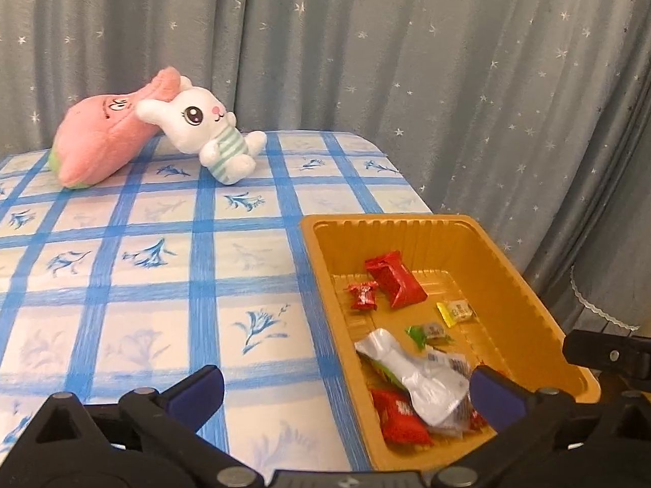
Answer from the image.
Input: Should a gripper that must stay clear of the pink plush at 100,133 avoid moving left from the red snack packet at 389,273, as seen by the camera?
Output: yes
Input: From the camera's view, can you rule out the red snack packet at 389,273 being to the right of the white bunny plush at 196,122?
Output: no
